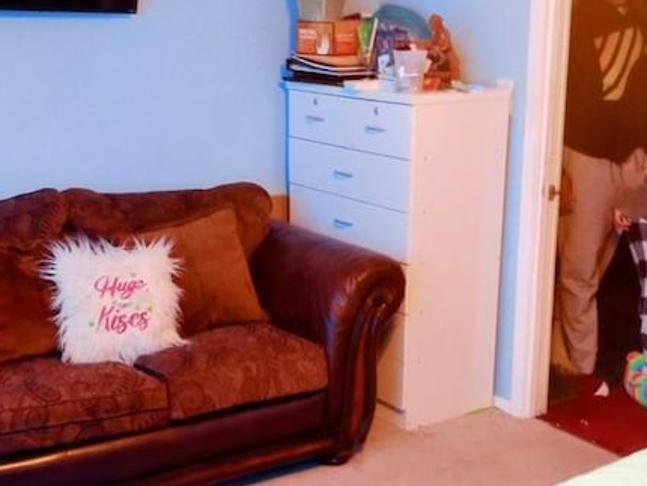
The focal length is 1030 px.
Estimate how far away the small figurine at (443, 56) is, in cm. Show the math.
Edges: (440, 16), (440, 90)
Actual size ≈ 27.5 cm
Apparent size = 90 - 16 = 74 px
Depth = focal length * actual size / apparent size = 1030 * 27.5 / 74 = 382.8 cm
